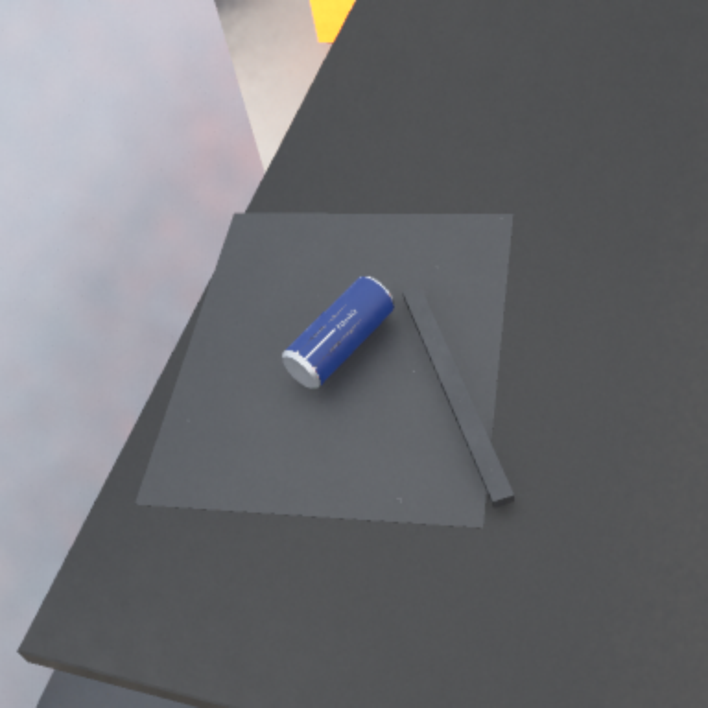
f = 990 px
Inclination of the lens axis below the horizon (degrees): 50°
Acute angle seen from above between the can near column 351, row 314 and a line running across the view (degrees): 50°
